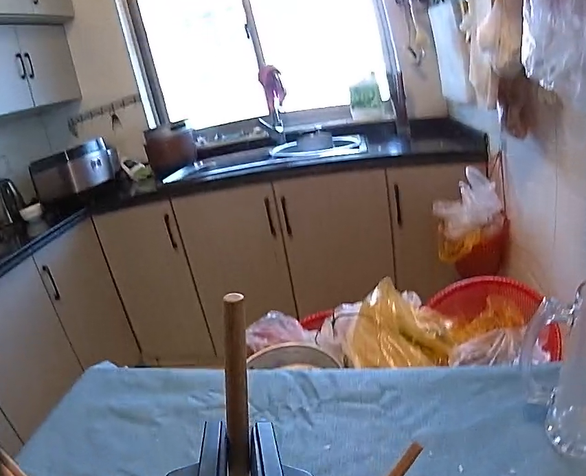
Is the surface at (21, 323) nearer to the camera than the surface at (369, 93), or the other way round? The surface at (21, 323)
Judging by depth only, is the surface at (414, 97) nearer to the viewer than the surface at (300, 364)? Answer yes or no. No
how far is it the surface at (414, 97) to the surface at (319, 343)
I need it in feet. Approx. 4.1 feet
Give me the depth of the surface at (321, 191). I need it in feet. Approx. 4.4 feet
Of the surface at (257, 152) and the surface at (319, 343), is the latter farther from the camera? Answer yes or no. No
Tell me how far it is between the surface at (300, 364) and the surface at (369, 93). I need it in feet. Approx. 4.4 feet
